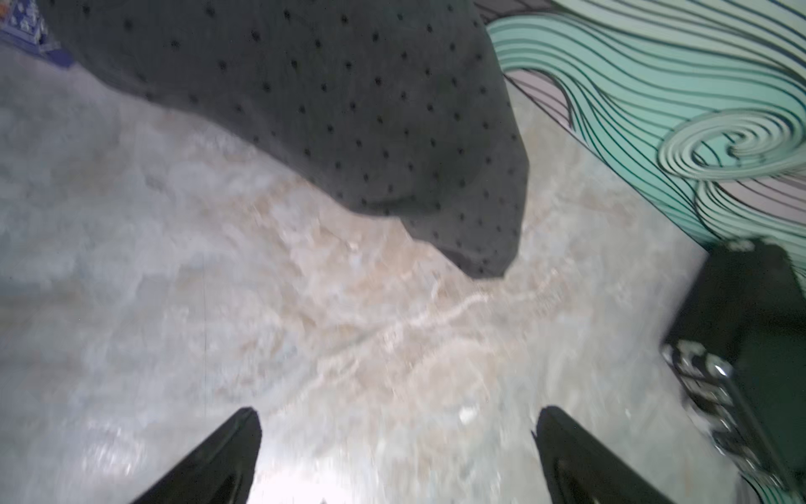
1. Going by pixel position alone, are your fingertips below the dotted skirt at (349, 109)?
Yes.
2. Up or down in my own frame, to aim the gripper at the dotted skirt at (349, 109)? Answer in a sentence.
Move the gripper up.
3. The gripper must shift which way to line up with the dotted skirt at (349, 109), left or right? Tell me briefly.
Left.
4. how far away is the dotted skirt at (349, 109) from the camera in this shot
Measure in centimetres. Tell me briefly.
Roughly 17.8 centimetres.
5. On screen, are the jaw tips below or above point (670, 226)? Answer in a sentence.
In the photo, the jaw tips are below point (670, 226).
